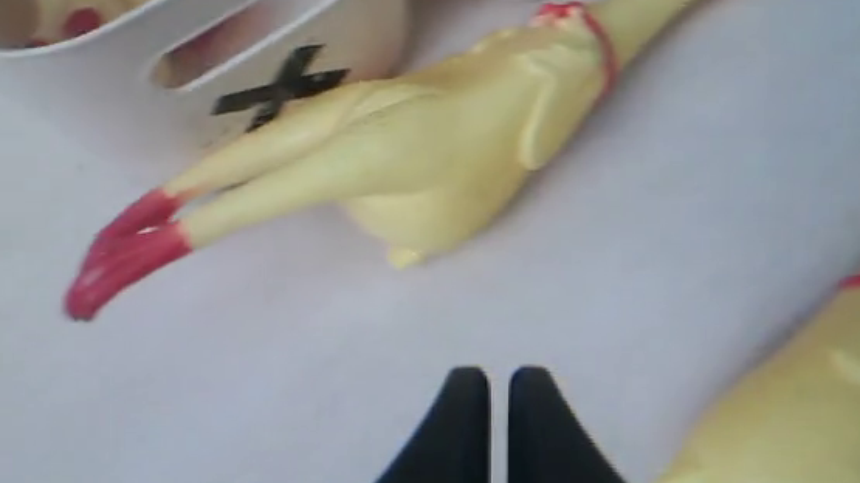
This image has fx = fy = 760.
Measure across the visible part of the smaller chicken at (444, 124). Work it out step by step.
Physical size ~ 6.8 cm
Edge pixels: (417, 71), (493, 217)
Size in pixels = sqrt((493 - 417)**2 + (217 - 71)**2) = 165 px
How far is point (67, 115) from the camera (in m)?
0.28
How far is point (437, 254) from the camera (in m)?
0.36
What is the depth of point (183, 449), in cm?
32.9
